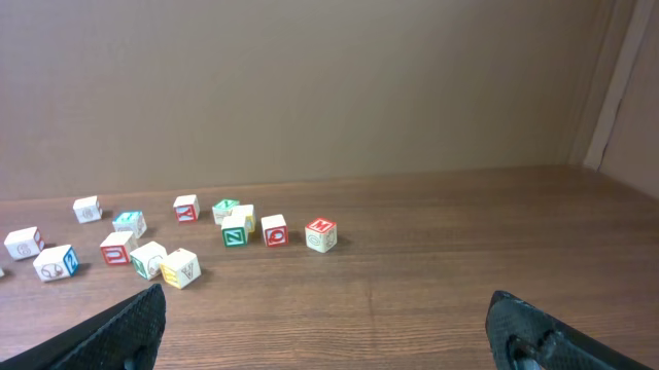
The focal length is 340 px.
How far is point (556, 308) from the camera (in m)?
0.322
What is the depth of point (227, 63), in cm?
54.3
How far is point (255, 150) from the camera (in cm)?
60.8
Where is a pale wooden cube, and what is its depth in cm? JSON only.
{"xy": [24, 241], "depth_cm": 43.5}
